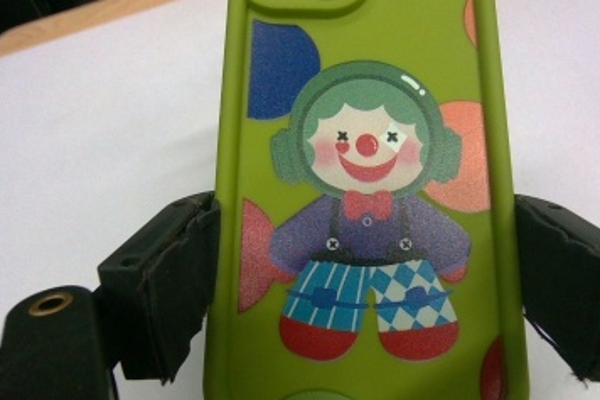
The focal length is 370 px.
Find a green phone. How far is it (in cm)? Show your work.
Pixel: (366, 203)
Endpoints: (221, 202), (511, 202)
Size in pixels = 511 − 221 = 290 px
Physical size ≈ 6.6 cm
Distance from the camera = focal length × physical size / size in pixels = 370 × 6.6 / 290 = 8.4 cm
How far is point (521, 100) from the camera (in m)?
0.20
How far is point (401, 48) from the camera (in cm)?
9.1
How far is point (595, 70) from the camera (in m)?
0.21
